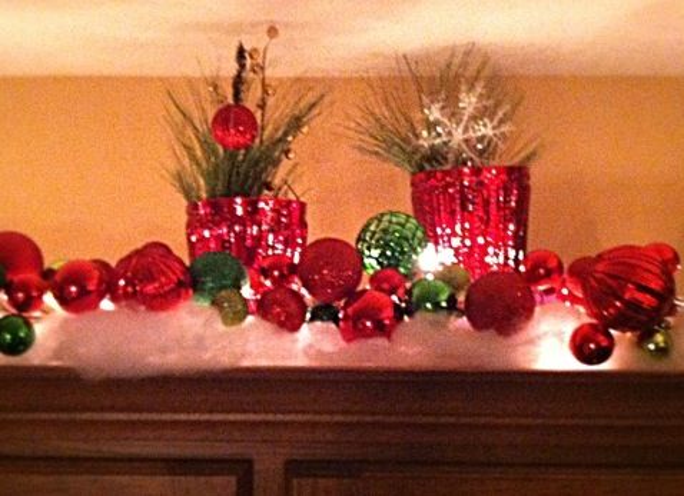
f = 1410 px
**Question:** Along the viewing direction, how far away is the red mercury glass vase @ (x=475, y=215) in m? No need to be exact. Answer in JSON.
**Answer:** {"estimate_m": 1.9}

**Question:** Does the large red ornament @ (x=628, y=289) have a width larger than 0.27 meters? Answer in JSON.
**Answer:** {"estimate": false}

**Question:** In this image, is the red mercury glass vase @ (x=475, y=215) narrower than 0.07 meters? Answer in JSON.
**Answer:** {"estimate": false}

